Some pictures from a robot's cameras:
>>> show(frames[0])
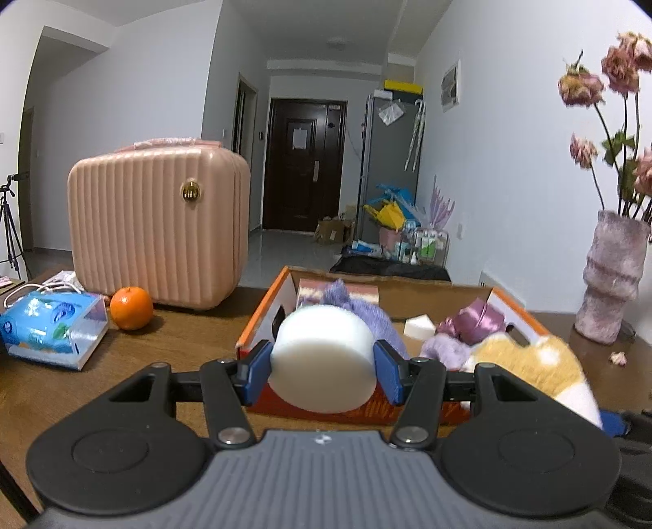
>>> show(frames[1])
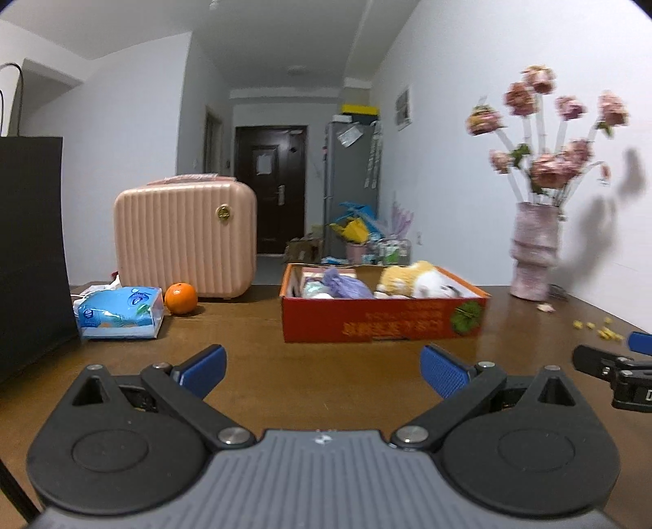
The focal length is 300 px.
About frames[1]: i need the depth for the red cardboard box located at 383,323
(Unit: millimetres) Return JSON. {"estimate_mm": 437}
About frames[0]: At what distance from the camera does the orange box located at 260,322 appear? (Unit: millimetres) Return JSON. {"estimate_mm": 286}
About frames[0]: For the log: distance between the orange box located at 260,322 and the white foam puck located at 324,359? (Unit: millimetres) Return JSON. {"estimate_mm": 161}
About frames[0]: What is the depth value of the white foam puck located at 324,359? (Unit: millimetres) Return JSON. {"estimate_mm": 137}
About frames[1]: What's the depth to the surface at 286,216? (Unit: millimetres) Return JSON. {"estimate_mm": 4866}
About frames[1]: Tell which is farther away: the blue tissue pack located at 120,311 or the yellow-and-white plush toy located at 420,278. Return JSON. {"estimate": "yellow-and-white plush toy"}
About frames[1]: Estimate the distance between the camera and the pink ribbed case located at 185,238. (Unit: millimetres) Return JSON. {"estimate_mm": 551}
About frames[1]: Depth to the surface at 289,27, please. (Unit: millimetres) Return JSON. {"estimate_mm": 2291}
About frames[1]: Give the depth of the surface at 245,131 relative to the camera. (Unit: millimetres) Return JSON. {"estimate_mm": 4458}
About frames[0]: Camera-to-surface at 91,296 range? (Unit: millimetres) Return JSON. {"estimate_mm": 305}
